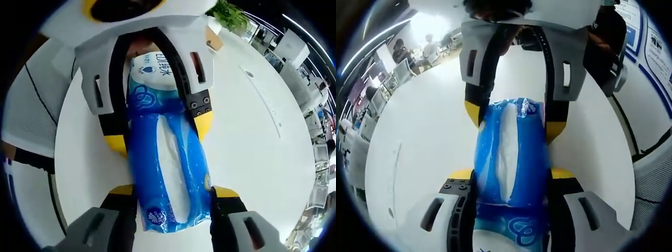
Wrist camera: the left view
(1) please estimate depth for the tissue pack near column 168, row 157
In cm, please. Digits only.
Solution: 9.7
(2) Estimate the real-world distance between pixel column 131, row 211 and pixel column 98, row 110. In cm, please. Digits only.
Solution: 8.4
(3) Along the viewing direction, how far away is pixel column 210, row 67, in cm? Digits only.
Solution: 7.2
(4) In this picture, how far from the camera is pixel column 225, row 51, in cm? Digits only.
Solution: 33.2
